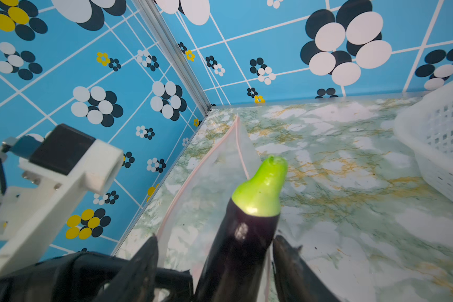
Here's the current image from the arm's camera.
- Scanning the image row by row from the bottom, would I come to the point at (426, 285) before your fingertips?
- Yes.
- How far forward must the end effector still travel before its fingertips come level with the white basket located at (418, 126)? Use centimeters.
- About 15.6 centimeters.
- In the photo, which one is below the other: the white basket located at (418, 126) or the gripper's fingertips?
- The gripper's fingertips appear below the white basket located at (418, 126) in the photo.
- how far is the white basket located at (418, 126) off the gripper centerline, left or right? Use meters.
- About 0.270 meters to the right, I think.
